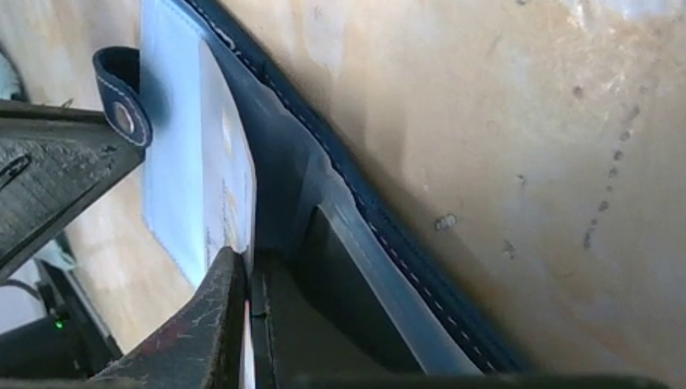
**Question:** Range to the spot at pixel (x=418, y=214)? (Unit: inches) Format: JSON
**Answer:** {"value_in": 5}

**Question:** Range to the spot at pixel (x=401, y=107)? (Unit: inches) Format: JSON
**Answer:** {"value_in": 4}

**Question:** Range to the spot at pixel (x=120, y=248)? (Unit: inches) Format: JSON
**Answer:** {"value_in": 12}

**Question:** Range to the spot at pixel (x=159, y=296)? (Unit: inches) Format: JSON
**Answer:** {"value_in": 11}

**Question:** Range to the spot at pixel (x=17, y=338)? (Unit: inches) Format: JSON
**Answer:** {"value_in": 17}

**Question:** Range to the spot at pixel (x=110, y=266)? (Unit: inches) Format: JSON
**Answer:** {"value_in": 13}

